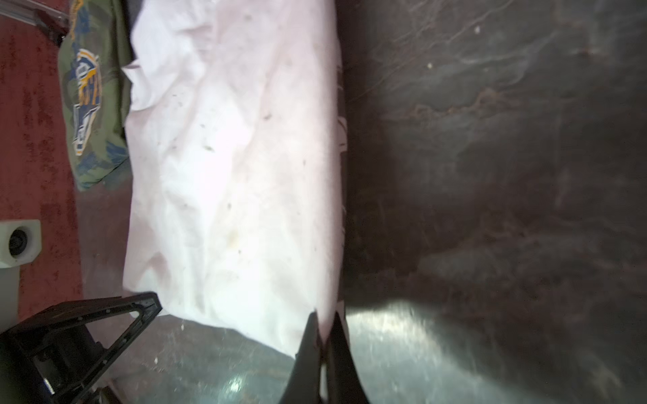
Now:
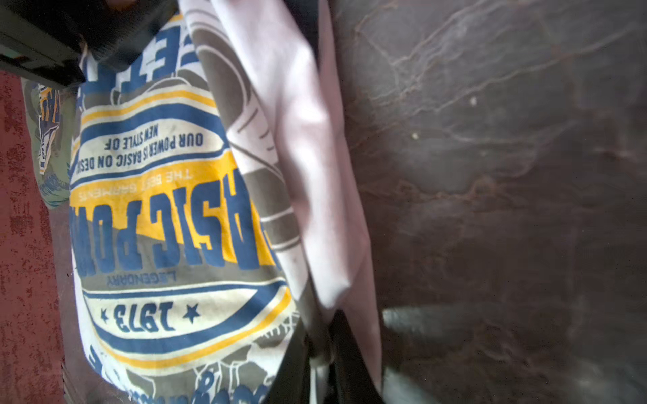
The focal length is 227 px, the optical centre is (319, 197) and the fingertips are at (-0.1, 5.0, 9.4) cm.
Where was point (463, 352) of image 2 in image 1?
[471, 239]
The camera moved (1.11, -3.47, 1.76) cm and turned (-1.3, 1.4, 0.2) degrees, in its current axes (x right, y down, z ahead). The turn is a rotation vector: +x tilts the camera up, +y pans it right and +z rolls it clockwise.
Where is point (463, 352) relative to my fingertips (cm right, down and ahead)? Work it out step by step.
Same point in image 1: (471, 239)
Lens distortion: small
Without the rotation = (471, 239) rotated by (1.3, -1.4, -0.2) degrees = (463, 233)
Disparity in y = 233 - 352 = -119 px
Pixels from centre = 233 - 197 = 36 px
Depth = (focal length * move down - pixels from centre * move ahead) / disparity = (227 * (-3.47) - 36 * 1.76) / (-119) = (-787.69 - 63.36) / (-119) = -851.05 / (-119) = 7.2 cm
Right of the camera ≈ 4.5 cm
Down from the camera ≈ 4.6 cm
From the fingertips = (right, down, depth) - fingertips = (4.5, 4.6, 7.2) - (-0.1, 5.0, 9.4) = (4.6, -0.4, -2.2) cm
Would closing now pinch that exact spot? maybe
